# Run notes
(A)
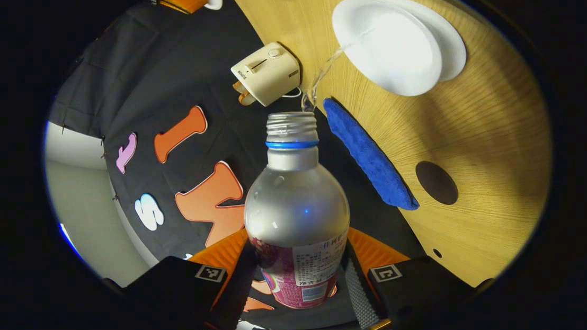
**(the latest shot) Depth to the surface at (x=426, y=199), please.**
Approximately 10.2 inches.

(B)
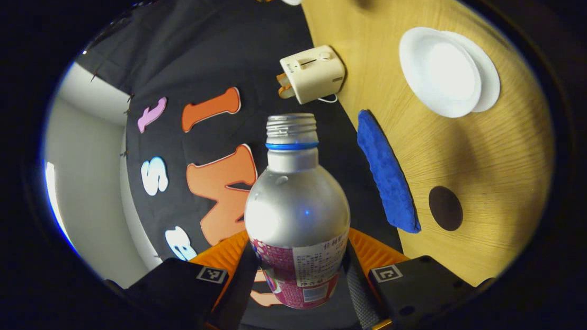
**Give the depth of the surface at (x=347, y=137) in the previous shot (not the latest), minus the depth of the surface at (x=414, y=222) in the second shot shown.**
4.8 inches.

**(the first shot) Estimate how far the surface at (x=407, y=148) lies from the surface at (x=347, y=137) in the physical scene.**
Approximately 7.7 inches.

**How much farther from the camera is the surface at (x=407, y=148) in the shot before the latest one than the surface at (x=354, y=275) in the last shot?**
6.0 inches.

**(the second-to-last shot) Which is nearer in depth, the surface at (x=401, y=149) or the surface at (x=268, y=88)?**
The surface at (x=401, y=149).

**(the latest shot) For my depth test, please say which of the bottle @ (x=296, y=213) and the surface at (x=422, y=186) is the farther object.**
The surface at (x=422, y=186).

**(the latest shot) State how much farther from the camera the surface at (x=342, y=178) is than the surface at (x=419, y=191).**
Approximately 9.6 inches.

